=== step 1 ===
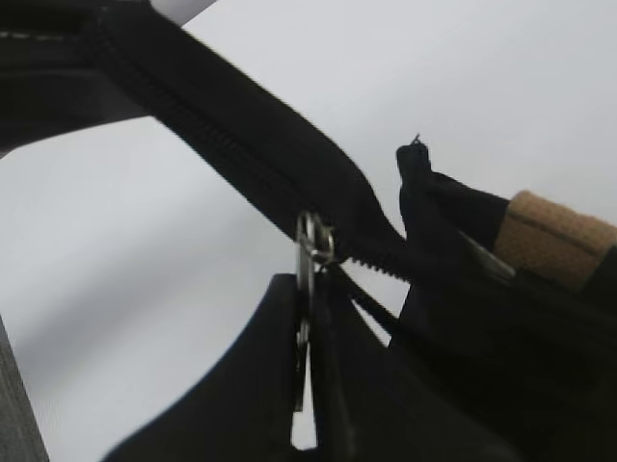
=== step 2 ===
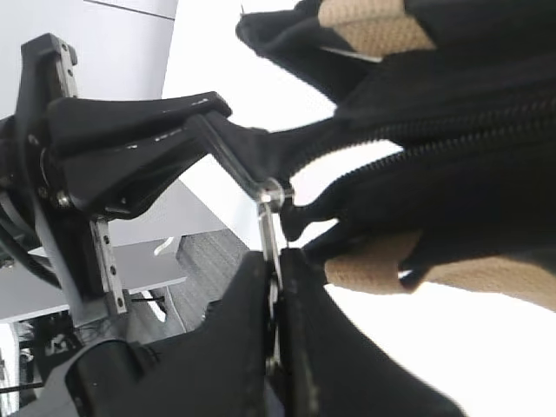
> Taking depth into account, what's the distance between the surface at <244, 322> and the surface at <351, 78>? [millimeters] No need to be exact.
127
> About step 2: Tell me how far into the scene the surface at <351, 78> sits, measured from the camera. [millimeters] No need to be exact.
178
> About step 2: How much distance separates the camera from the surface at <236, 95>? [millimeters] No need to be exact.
508
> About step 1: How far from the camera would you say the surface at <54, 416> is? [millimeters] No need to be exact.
366
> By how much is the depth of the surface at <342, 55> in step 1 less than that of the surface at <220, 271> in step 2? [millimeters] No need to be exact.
1270
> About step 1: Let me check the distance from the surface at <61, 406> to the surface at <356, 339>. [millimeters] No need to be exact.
368
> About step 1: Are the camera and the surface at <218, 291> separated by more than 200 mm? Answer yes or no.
yes
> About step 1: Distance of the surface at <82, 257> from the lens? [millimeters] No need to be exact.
425
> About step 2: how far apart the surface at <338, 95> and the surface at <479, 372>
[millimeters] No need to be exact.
253
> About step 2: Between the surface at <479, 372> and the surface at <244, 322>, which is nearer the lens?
surface at <244, 322>
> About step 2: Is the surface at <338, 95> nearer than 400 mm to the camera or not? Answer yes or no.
yes
